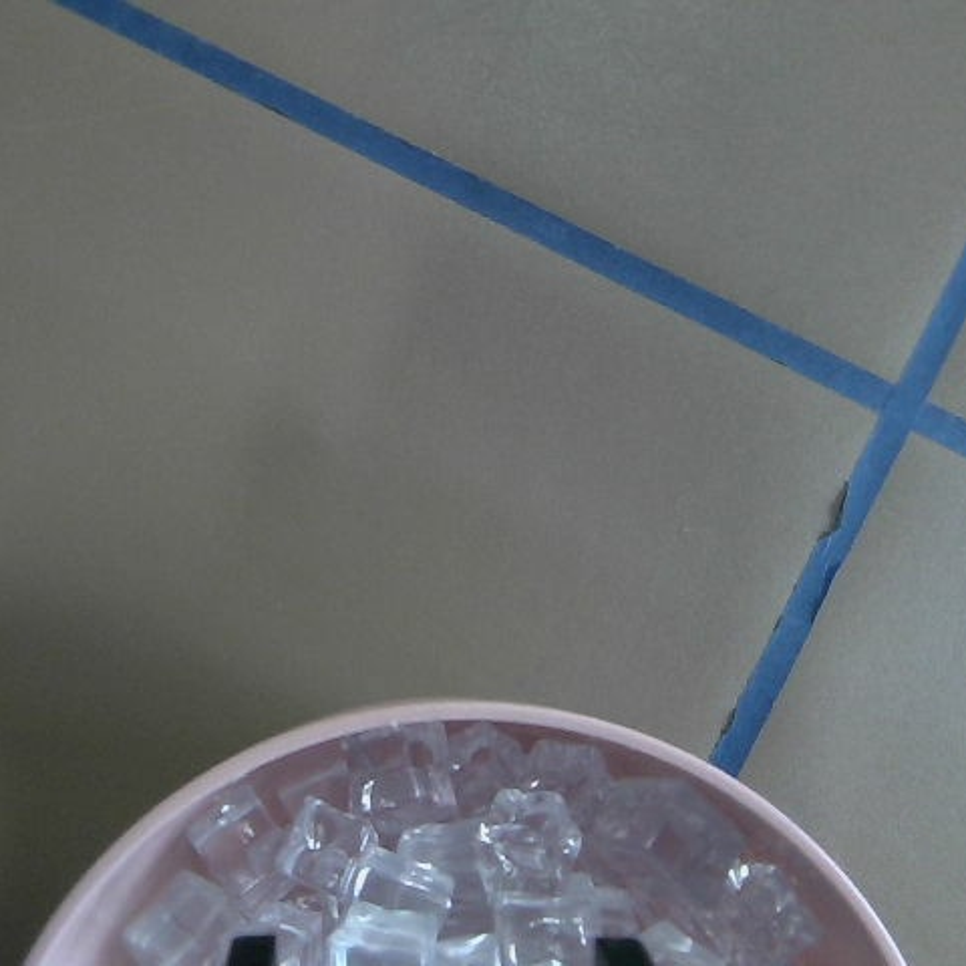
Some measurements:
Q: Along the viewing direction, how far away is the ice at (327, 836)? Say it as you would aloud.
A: Twenty-three centimetres
